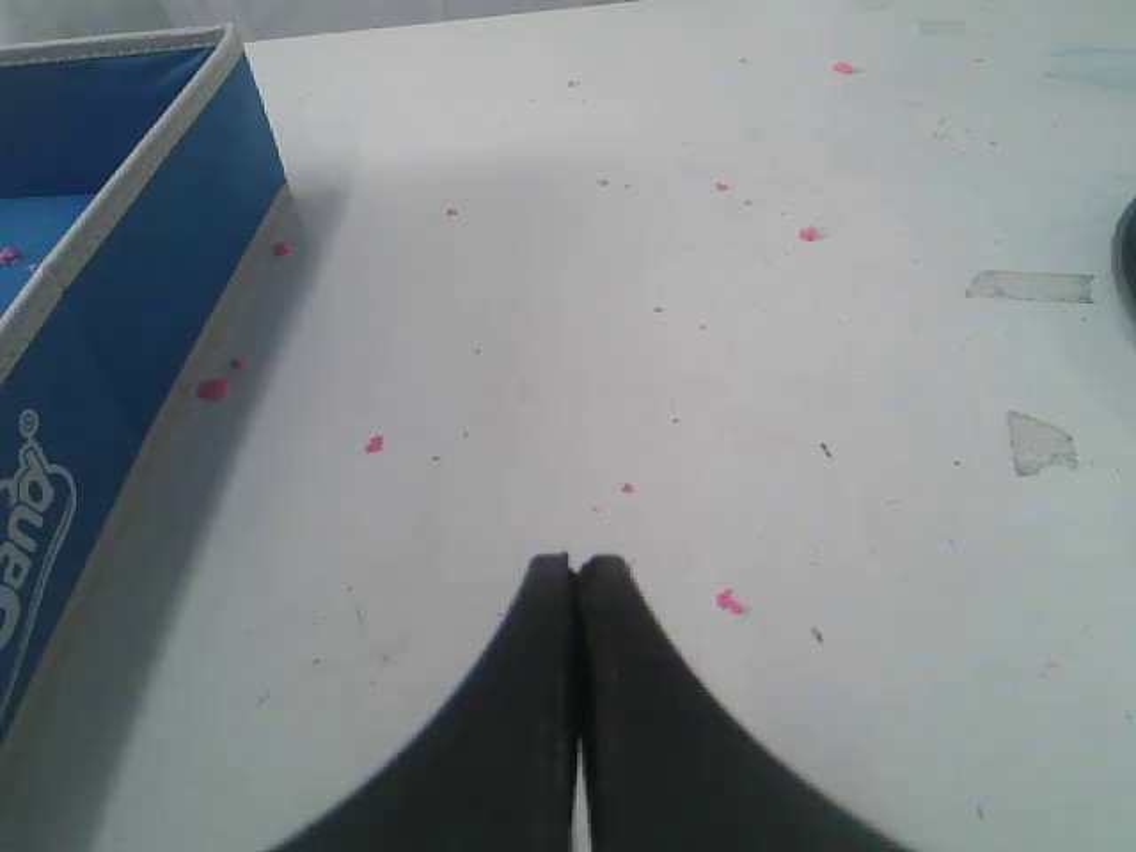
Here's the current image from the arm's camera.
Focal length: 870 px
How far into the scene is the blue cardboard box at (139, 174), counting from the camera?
Depth: 33.2 cm.

